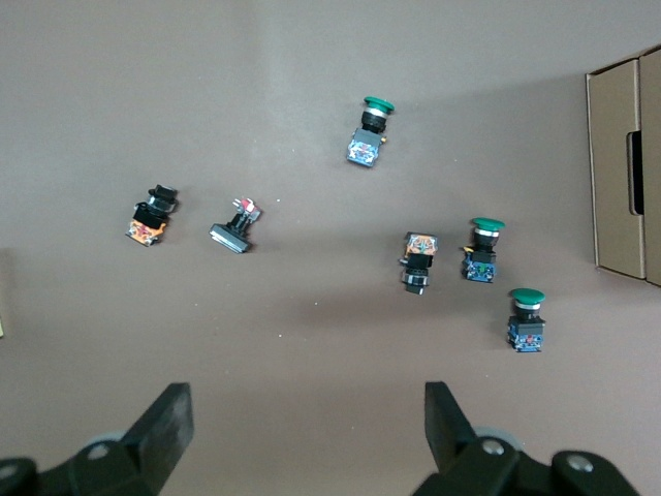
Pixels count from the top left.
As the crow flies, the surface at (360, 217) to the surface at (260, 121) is 17.4cm.
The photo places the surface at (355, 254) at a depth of 52.3cm.
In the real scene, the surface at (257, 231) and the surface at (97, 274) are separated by 22.9cm, point to point.
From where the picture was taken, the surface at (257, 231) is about 52.2cm away.
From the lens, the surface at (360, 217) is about 51.5cm away.
